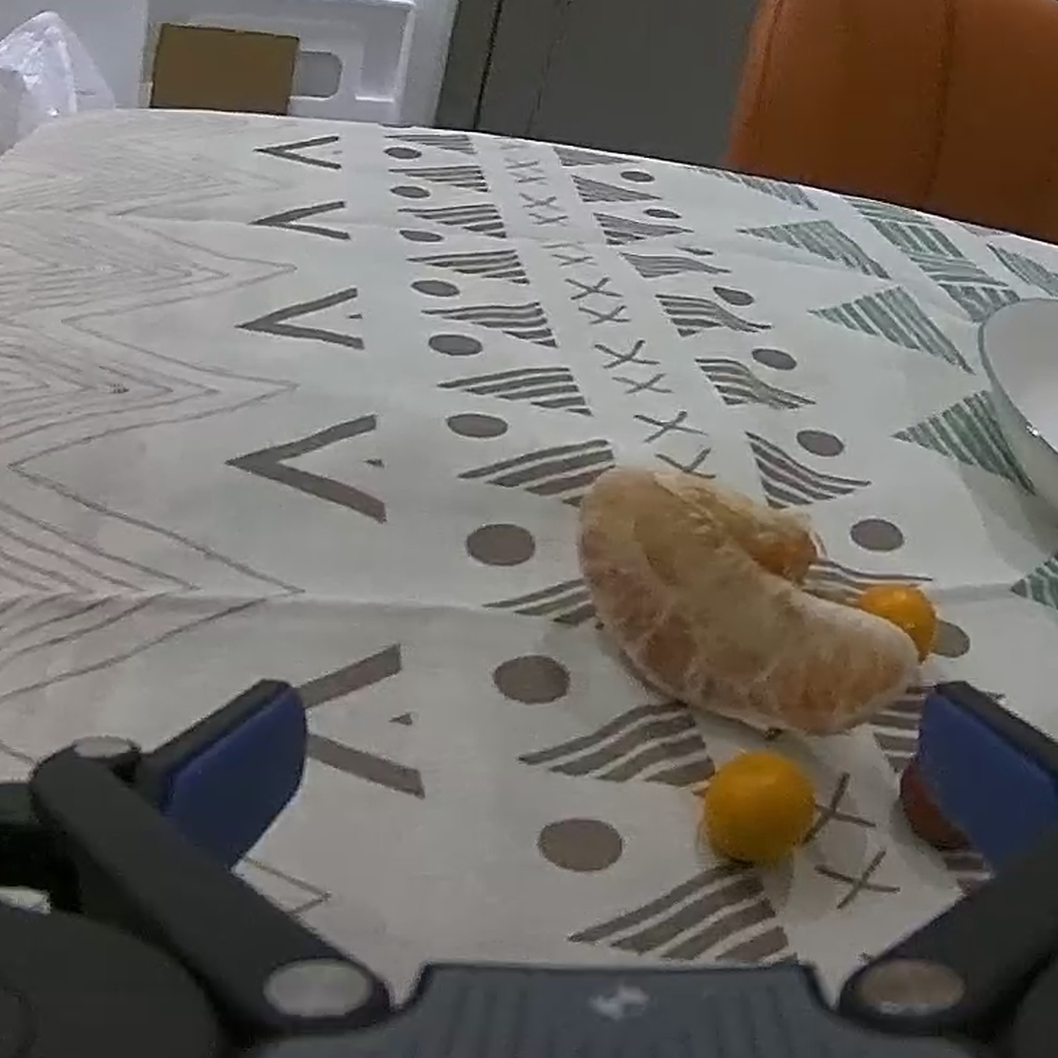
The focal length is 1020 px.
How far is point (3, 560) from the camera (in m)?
0.219
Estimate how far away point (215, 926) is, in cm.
6.5
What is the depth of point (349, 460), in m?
0.279
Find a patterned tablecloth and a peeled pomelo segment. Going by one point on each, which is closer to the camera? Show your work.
Patterned tablecloth: pixel (83, 390), depth ≈ 27.9 cm
Peeled pomelo segment: pixel (738, 621), depth ≈ 23.2 cm
Depths: 23.2 < 27.9
Closer: peeled pomelo segment
